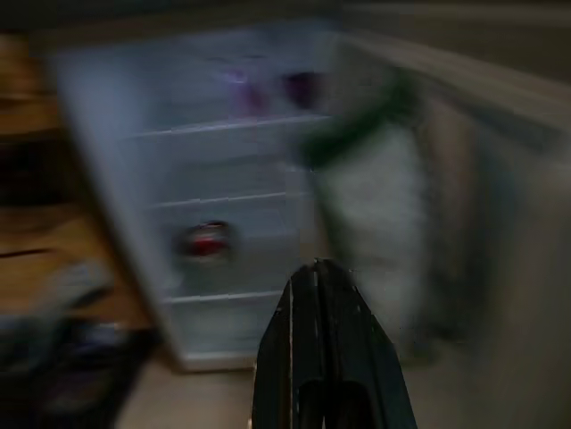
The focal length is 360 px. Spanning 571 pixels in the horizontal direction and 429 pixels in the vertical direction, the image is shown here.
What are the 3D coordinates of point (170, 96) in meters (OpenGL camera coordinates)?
(-0.245, 0.243, -0.764)

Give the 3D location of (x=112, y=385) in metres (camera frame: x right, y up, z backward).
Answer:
(-0.490, -0.494, -1.011)

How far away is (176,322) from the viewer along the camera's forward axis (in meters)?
0.934

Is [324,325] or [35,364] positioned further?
[35,364]

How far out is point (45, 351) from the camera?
0.913 meters

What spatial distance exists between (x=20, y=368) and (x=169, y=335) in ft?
1.203

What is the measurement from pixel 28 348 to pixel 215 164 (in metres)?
0.689

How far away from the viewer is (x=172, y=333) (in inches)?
37.00

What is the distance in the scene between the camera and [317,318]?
8.3cm

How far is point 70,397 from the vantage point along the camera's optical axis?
0.899 m

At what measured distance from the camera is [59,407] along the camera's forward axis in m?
0.891

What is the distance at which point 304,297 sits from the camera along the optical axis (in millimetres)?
89

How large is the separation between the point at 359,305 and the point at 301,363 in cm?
2.2

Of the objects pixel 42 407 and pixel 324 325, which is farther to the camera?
pixel 42 407

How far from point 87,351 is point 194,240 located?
1.323ft

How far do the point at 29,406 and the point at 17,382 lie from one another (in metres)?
0.064

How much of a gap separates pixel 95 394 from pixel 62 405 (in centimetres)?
7.2

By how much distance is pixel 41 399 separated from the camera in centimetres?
87.7

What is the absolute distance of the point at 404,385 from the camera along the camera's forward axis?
69 mm

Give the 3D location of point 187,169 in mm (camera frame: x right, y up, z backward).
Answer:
(-230, 97, -841)
